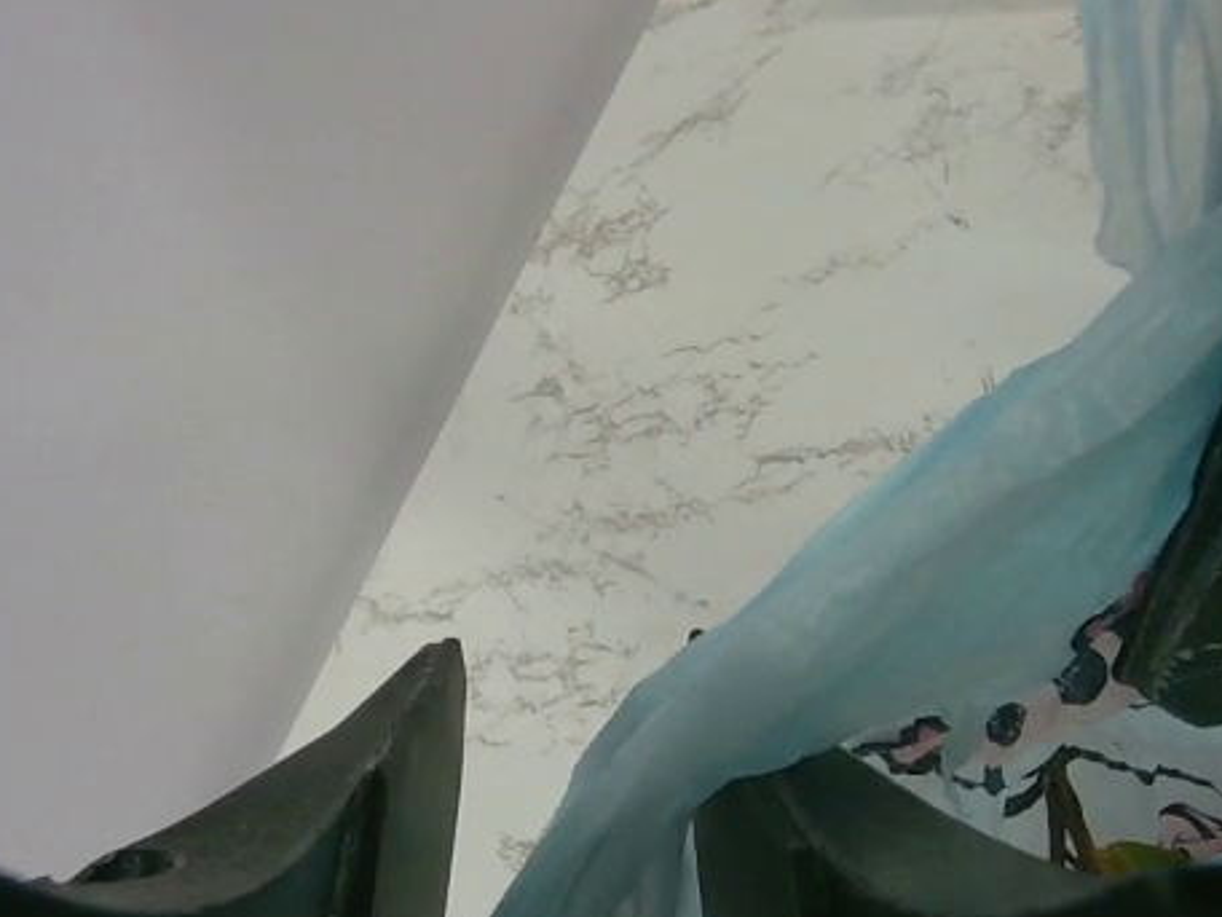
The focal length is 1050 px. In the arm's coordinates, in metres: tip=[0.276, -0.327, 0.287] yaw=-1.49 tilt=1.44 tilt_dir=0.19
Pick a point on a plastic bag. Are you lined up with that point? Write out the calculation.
Plastic bag: pixel (933, 601)
Going straight down, the gripper lands at: (1169, 908)
Offset right in the picture: about 0.058 m (measured parallel to the ground, though from here the point appears left of the landing spot)
Offset up in the picture: about -0.015 m (measured parallel to the ground, though from here the point appears above the landing spot)
Picture right, in the arm's axes = (cos(yaw), sin(yaw)) = (cos(-1.49), sin(-1.49)) = (0.081, -0.997)
Picture up, in the arm's axes = (-sin(yaw), cos(yaw)) = (0.997, 0.081)
Move = offset right * picture right + offset up * picture up = 0.058 * (0.081, -0.997) + (-0.015) * (0.997, 0.081) = (-0.010, -0.059) m
New position = tip + move = (0.276, -0.327) + (-0.010, -0.059) = (0.266, -0.386) m
Distance to move = sqrt((-0.010)^2 + (-0.059)^2) = 0.060 m
Lined up (within 0.02 m)? 0.060 >= 0.02, so no
